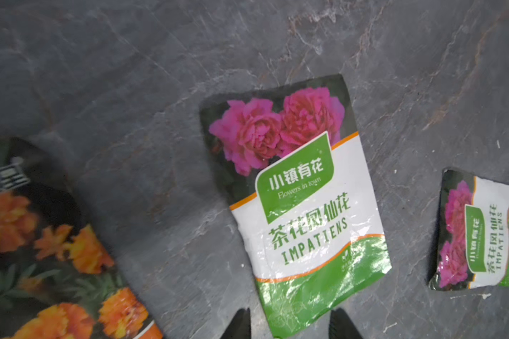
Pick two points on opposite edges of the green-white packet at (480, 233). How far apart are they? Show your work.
Actual size ≈ 10.1 cm
Opposite edges: (474, 287), (487, 180)
Size in pixels = √((487 − 474)² + (287 − 180)²) = 108 px
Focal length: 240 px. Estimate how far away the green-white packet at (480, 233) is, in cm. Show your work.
Depth = focal length × actual size ÷ size in pixels = 240 × 10.1 ÷ 108 = 22.4 cm
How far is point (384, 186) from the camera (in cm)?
19.3
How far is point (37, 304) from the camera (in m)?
0.110
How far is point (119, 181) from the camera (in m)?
0.123
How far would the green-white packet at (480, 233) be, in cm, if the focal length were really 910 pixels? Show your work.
Depth = focal length × actual size ÷ size in pixels = 910 × 10.1 ÷ 108 = 85.1 cm
